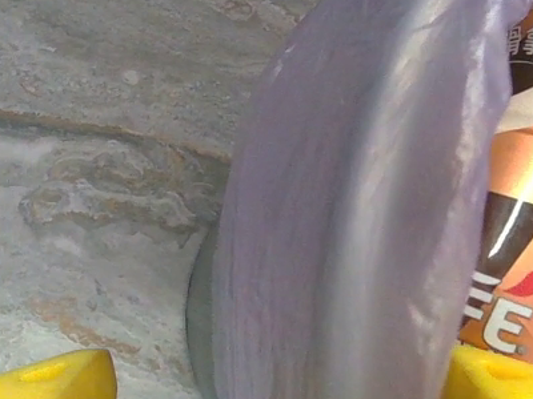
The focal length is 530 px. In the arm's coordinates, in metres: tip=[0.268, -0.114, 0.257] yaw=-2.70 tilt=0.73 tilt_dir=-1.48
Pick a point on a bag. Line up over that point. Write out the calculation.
Bag: at (353, 331)
Going straight down, the gripper lands at: (271, 376)
Error right in the picture ≈ 0.002 m
Error up in the picture ≈ 0.009 m
Picture right, in the arm's axes = (cos(yaw), sin(yaw)) = (cos(-2.70), sin(-2.70)) = (-0.904, -0.427)
Picture up, in the arm's axes = (-sin(yaw), cos(yaw)) = (0.427, -0.904)
Move = error right × picture right + error up × picture up = 0.002 × (-0.904, -0.427) + 0.009 × (0.427, -0.904) = (0.002, -0.009) m
New position = tip + move = (0.268, -0.114) + (0.002, -0.009) = (0.270, -0.123) m
Length of the move = √(0.002² + (-0.009)²) = 0.009 m
Lined up before moving (within 0.02 m)? 0.009 < 0.02, so yes
